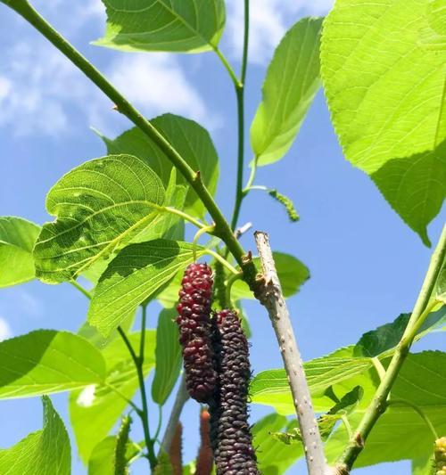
The vector from the surface at column 232, row 405 to the dark purple mulberry @ column 231, row 399 has a length of 0.3 cm.
In camera coordinates, the dark purple mulberry @ column 231, row 399 has a depth of 55.5 cm.
Taking depth into account, the surface at column 318, row 403 and the bare branch @ column 290, row 357 are 19.4 cm apart.
The 3D distance between the surface at column 324, row 375 and the surface at column 372, row 78 comes to 14.9 cm.
Of the bare branch @ column 290, row 357 and the surface at column 324, row 375, the one in front from the camera's view is the bare branch @ column 290, row 357.
The z-distance from the camera to the surface at column 372, row 78 is 62.9 cm.
Relative to the camera, the surface at column 232, row 405 sits at a depth of 55.3 cm.
